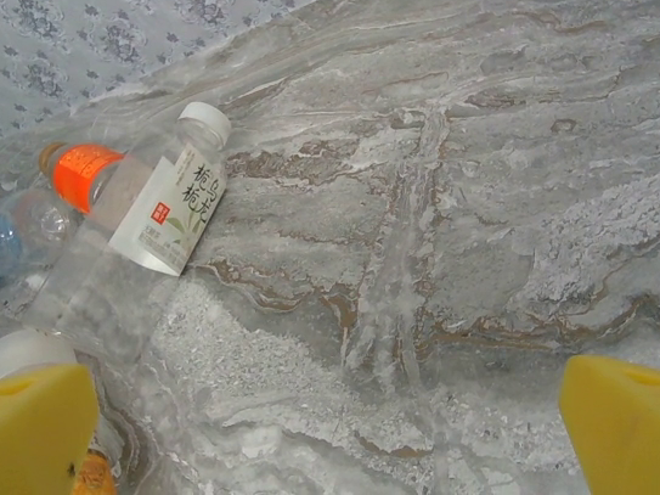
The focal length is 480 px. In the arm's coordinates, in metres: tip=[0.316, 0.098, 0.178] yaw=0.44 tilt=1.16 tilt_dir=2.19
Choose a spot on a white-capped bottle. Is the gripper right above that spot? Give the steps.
White-capped bottle: at (164, 217)
Where the gripper would land: (472, 492)
Error right in the picture ≈ -0.162 m
Error up in the picture ≈ 0.166 m
Picture right, in the arm's axes = (cos(yaw), sin(yaw)) = (cos(0.44), sin(0.44)) = (0.905, 0.426)
Picture up, in the arm's axes = (-sin(yaw), cos(yaw)) = (-0.426, 0.905)
Move = error right × picture right + error up × picture up = -0.162 × (0.905, 0.426) + 0.166 × (-0.426, 0.905) = (-0.217, 0.081) m
Goal = tip + move = (0.316, 0.098) + (-0.217, 0.081) = (0.099, 0.179) m
Distance to move = √((-0.217)² + 0.081²) = 0.232 m
Lined up (within 0.02 m)? 0.232 ≥ 0.02, so no
